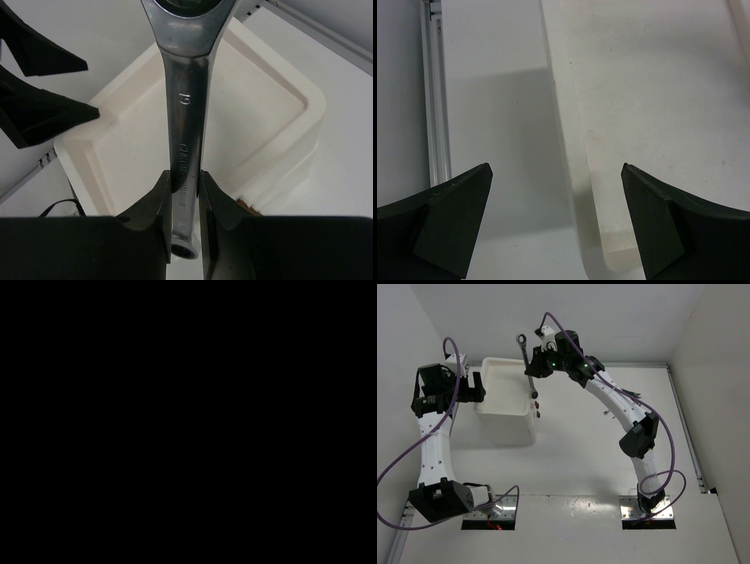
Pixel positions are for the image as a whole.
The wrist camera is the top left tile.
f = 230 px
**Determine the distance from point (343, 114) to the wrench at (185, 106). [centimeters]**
44.9 centimeters

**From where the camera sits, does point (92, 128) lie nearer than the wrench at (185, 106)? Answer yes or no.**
no

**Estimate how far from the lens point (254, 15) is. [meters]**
0.601 meters

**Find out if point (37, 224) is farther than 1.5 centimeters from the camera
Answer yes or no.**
yes

